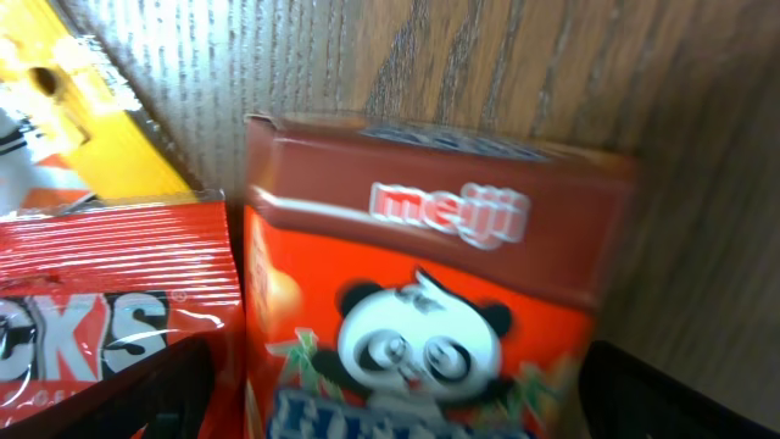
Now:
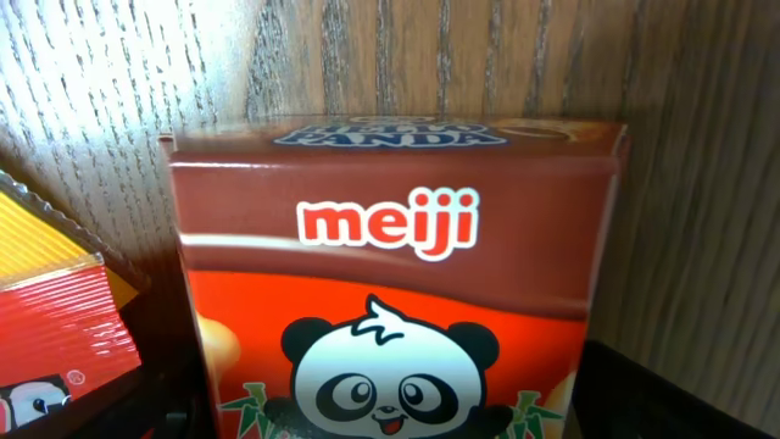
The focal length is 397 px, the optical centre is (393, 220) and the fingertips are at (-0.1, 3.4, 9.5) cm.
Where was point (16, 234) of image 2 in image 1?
[140, 165]
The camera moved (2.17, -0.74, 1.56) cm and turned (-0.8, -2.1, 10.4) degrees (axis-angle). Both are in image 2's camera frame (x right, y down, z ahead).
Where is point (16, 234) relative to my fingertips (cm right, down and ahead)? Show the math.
Match in image 1: (140, 165)
Lens distortion: small
Corrected for the turn = (140, 165) rotated by (0.8, 2.1, -10.4) degrees = (154, 205)
Shift in x = 154 − 16 = 138 px
Pixels from centre = 154 − 393 = -239 px
Depth = (focal length × move right − pixels from centre × move ahead) / shift = (397 × 2.17 − (-239) × 1.56) / 138 = (861.49 − (-372.84)) / 138 = 1234.33 / 138 = 8.9 cm
Right of the camera = (x − centre x) × depth / focal length = (16 − 393) × 8.9 / 397 = -8.5 cm
Down from the camera = (y − centre y) × depth / focal length = (234 − 220) × 8.9 / 397 = 0.3 cm
Offset = (right, down, depth) − fingertips = (-8.5, 0.3, 8.9) − (-0.1, 3.4, 9.5) = (-8.4, -3.1, -0.6) cm
Between the fingers? no
